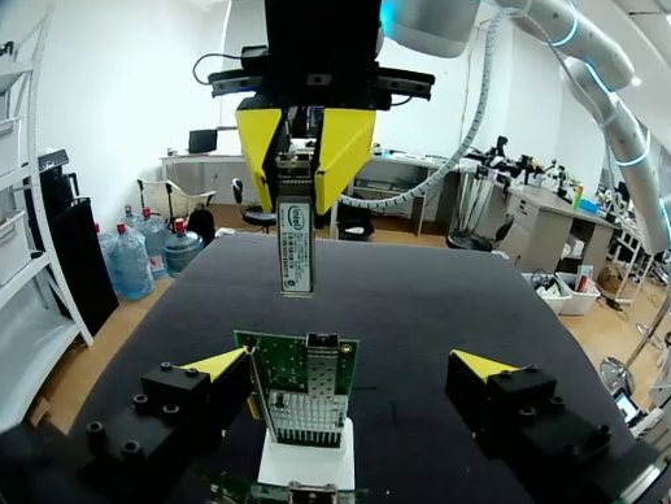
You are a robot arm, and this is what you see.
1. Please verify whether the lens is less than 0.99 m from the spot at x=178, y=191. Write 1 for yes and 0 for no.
0
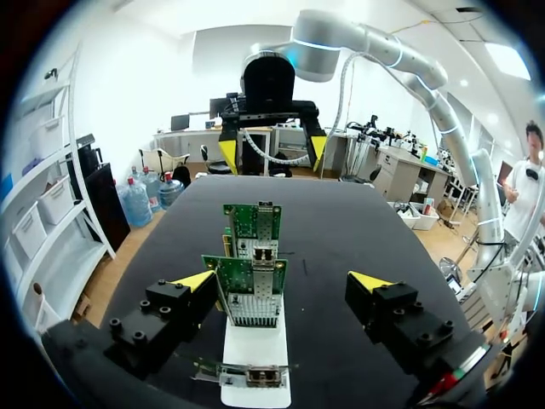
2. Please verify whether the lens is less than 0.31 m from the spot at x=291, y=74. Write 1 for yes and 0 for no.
1
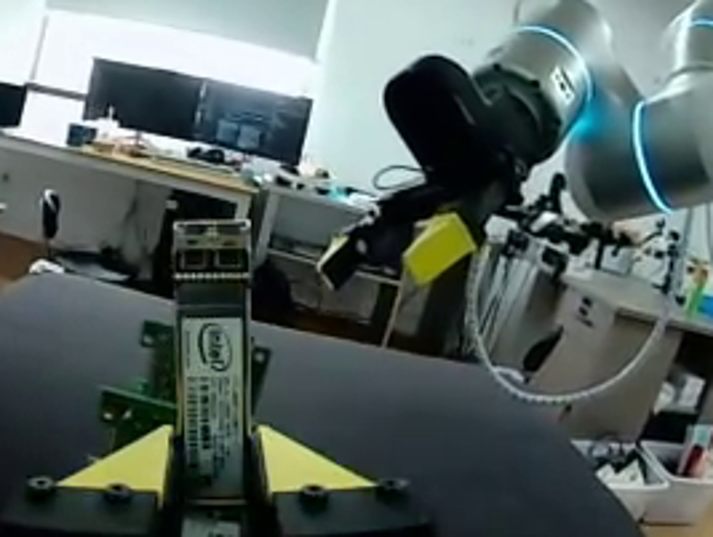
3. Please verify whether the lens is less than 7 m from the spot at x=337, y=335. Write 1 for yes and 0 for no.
1
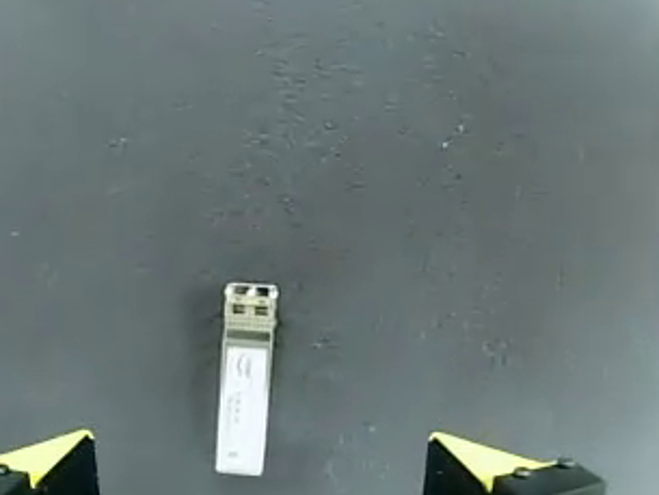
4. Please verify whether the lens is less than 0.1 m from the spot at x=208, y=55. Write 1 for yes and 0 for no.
0
